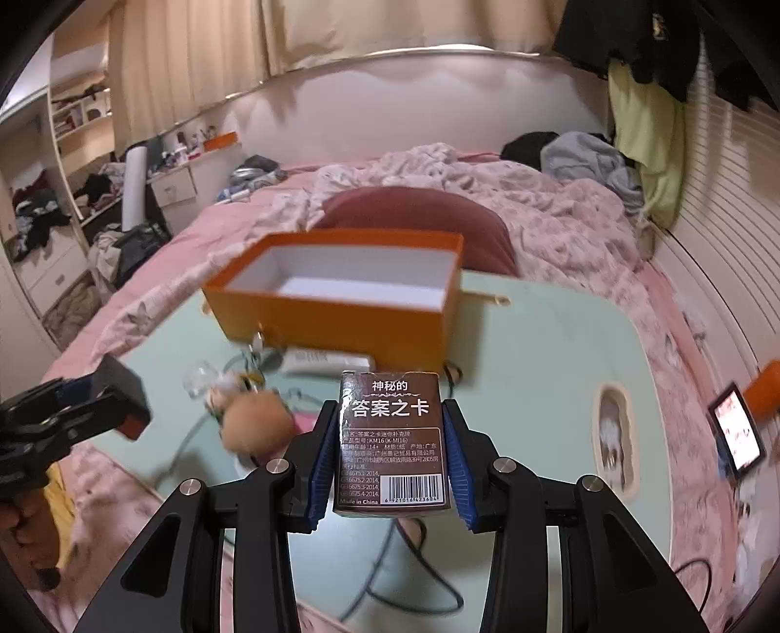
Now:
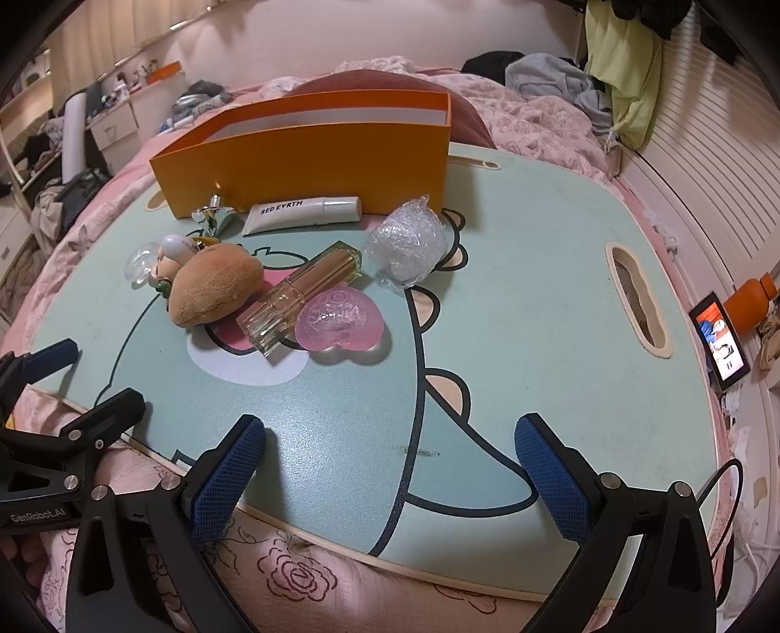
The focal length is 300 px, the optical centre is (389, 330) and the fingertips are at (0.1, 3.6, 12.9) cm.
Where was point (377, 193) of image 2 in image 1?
[388, 352]
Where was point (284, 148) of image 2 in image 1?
[310, 313]
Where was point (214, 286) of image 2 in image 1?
[255, 433]
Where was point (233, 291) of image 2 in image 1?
[269, 440]
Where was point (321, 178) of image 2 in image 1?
[343, 336]
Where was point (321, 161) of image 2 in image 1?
[340, 328]
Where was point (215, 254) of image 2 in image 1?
[256, 407]
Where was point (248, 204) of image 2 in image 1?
[285, 343]
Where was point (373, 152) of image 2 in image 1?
[380, 327]
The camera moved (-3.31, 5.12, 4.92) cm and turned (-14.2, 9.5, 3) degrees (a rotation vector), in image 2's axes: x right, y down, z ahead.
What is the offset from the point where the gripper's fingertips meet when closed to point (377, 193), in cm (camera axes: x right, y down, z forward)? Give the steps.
In image 1: (388, 352)
Lens distortion: too large to triangulate
Depth ≈ 17.8 cm
Right of the camera ≈ -0.8 cm
Down from the camera ≈ -8.8 cm
From the fingertips = (right, down, depth) - fingertips = (-0.8, -8.8, 17.8) - (0.1, 3.6, 12.9) = (-0.9, -12.4, 4.9) cm
Would the fingertips close on that exact spot? no
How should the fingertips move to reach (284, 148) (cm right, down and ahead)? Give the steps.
In image 1: (310, 313)
Lens distortion: too large to triangulate
Depth ≈ 15.5 cm
Right of the camera ≈ -6.6 cm
Down from the camera ≈ -11.5 cm
From the fingertips = (right, down, depth) - fingertips = (-6.6, -11.5, 15.5) - (0.1, 3.6, 12.9) = (-6.7, -15.1, 2.6) cm
Would the fingertips close on that exact spot? no
